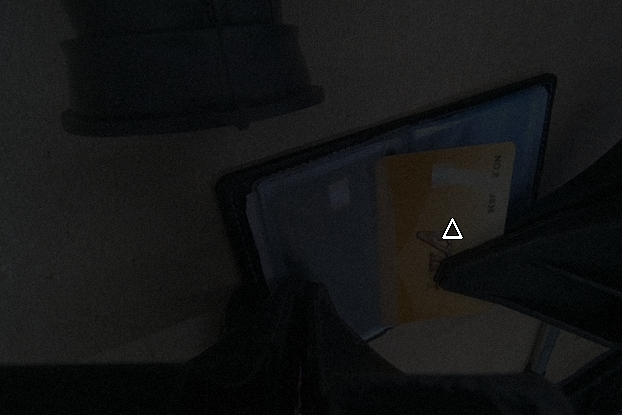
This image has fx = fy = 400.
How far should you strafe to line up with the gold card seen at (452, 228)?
Right: 0.062 m
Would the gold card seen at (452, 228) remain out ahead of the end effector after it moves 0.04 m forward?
No
